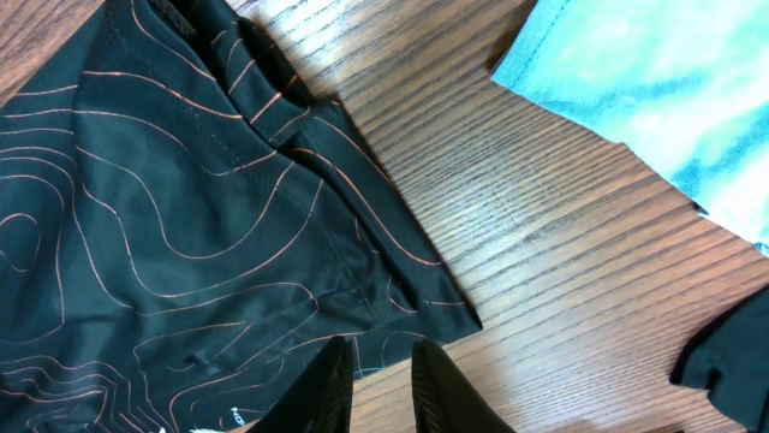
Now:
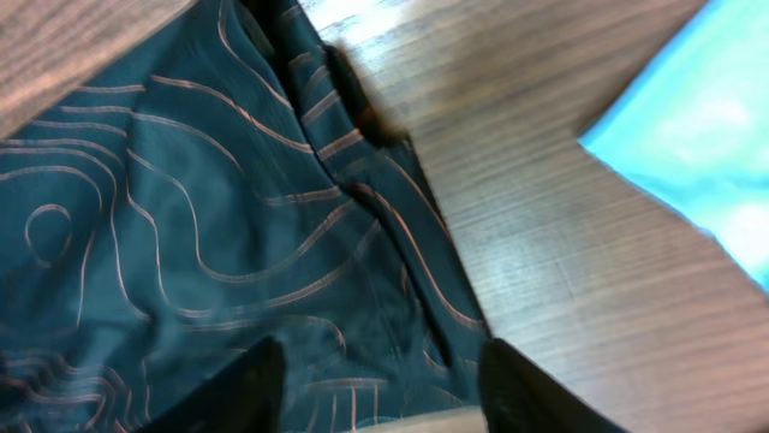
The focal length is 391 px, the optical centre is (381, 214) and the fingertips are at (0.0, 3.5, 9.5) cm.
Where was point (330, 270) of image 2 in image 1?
[293, 235]
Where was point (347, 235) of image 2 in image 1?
[299, 198]
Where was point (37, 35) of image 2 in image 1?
out of view
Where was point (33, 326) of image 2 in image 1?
[21, 333]
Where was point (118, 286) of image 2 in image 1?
[95, 281]
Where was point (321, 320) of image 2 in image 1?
[291, 284]
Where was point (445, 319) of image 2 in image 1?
[403, 264]
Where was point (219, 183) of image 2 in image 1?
[169, 165]
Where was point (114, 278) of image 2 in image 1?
[90, 273]
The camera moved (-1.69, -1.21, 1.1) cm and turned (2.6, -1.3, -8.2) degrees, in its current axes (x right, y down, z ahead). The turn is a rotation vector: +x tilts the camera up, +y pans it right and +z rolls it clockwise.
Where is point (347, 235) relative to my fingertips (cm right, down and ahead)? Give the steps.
In image 1: (299, 198)
Lens distortion: small
Corrected for the turn = (299, 198) rotated by (-2.6, 1.3, 8.2) degrees = (310, 205)
Parallax in x = 310 - 347 = -37 px
Pixels from centre = 310 - 381 = -71 px
Depth = (focal length * move right - pixels from centre * move ahead) / parallax = (391 * (-1.69) - (-71) * 1.1) / (-37) = (-660.79 - (-78.1)) / (-37) = -582.69 / (-37) = 15.7 cm
Right of the camera = (x - centre x) * depth / focal length = (347 - 381) * 15.7 / 391 = -1.4 cm
Down from the camera = (y - centre y) * depth / focal length = (235 - 214) * 15.7 / 391 = 0.8 cm
From the fingertips = (right, down, depth) - fingertips = (-1.4, 0.8, 15.7) - (0.0, 3.5, 9.5) = (-1.4, -2.7, 6.2) cm
Between the fingers? no
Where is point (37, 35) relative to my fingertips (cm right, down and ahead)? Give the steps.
In image 1: out of view, so can't triangulate
Estimated depth ~ 13.5 cm
Right of the camera ~ -12.0 cm
Down from the camera ~ -6.3 cm
From the fingertips = (right, down, depth) - fingertips = (-12.0, -6.3, 13.5) - (0.0, 3.5, 9.5) = (-12.0, -9.8, 4.0) cm
Between the fingers? no
